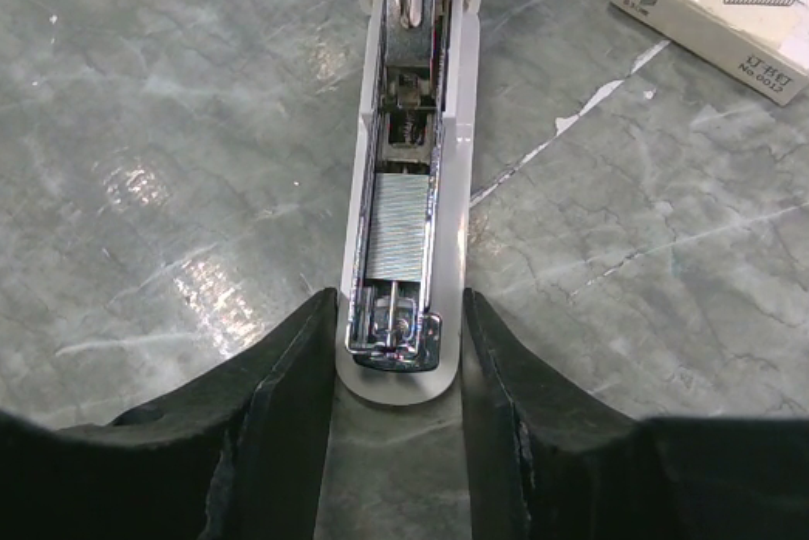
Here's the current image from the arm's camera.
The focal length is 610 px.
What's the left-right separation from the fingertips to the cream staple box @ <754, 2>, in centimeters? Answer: 8.7 centimeters right
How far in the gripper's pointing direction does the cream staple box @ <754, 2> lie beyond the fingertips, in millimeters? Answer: about 58 millimeters
